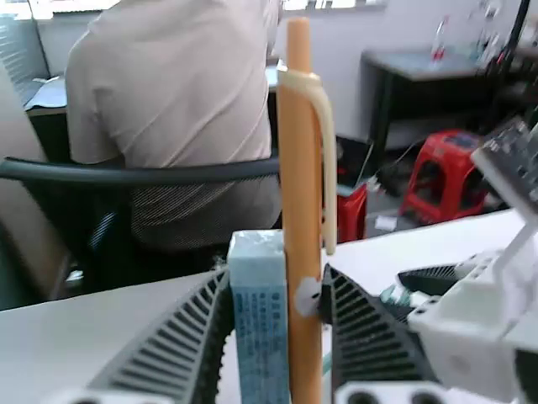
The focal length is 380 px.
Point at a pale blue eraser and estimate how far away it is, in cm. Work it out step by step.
Position in the image: (256, 258)
Endpoints: (235, 318), (287, 316)
Size in the image = √((287 − 235)² + (318 − 316)²) = 52 px
Actual size ≈ 1.6 cm
Depth = focal length × actual size / size in the image = 380 × 1.6 / 52 = 11.7 cm
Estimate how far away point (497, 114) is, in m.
1.944
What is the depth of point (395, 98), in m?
2.059
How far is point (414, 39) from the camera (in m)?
2.202
